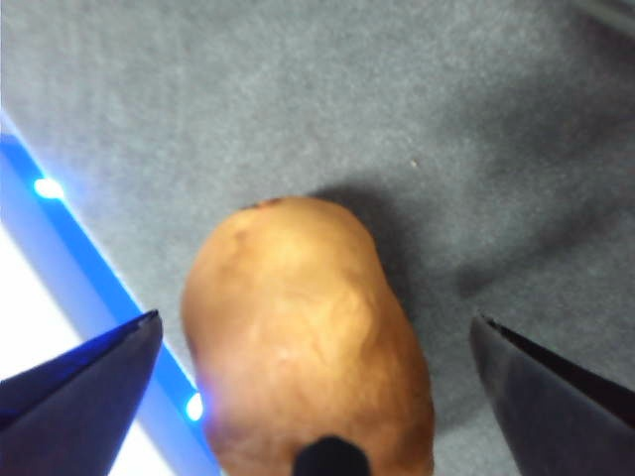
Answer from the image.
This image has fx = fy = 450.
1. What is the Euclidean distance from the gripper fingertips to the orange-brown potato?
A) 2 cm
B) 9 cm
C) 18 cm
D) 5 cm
D) 5 cm
